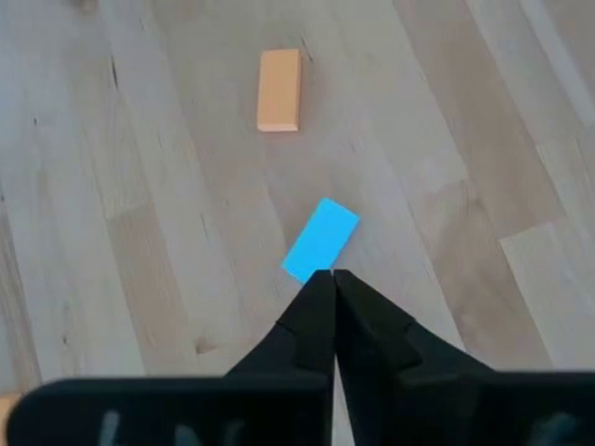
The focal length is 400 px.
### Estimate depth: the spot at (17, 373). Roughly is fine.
About 34 cm

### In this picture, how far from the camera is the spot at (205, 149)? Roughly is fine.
About 33 cm

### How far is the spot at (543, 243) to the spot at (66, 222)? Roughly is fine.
About 38 cm

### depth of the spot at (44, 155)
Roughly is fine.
About 36 cm

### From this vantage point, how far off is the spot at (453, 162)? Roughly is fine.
About 29 cm

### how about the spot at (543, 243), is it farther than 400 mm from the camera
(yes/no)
No

